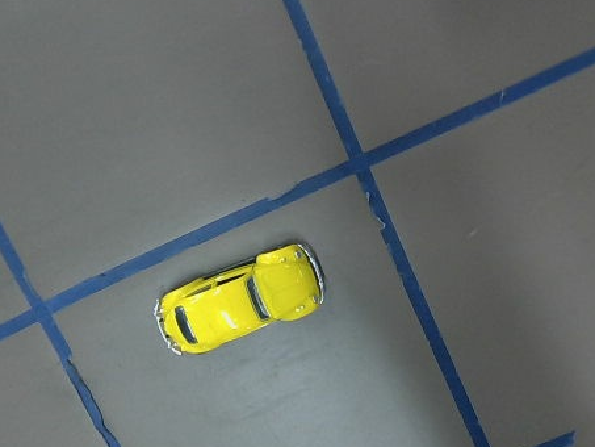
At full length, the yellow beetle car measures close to 11.5cm.
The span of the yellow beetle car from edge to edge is 4.4cm.
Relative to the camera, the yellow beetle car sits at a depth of 38.2cm.
